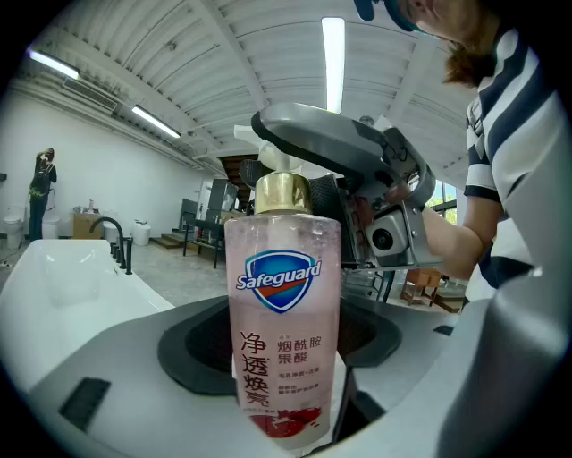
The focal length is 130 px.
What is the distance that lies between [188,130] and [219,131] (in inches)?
27.25

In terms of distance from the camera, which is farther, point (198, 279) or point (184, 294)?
point (198, 279)

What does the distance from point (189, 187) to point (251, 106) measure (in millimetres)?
3410

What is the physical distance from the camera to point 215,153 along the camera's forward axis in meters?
2.958

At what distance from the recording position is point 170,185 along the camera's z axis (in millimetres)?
3163

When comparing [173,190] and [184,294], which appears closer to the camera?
[184,294]

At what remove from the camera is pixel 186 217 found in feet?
12.770

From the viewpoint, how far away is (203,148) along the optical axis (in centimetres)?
302.7

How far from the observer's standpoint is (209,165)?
3.764 m

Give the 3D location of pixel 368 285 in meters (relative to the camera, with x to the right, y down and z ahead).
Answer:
(1.544, 1.042, 2.126)

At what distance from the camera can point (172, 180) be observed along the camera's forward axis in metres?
3.184

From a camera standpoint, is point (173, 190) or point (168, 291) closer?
point (168, 291)

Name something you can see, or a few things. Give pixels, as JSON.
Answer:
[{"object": "bottle", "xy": [284, 305]}]

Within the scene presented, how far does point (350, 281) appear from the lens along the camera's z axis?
206.1 centimetres

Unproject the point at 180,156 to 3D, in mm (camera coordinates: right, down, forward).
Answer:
(-2892, -2020, 2979)

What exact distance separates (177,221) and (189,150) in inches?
86.84

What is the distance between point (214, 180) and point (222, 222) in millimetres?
1392

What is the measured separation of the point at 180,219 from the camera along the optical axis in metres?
3.701
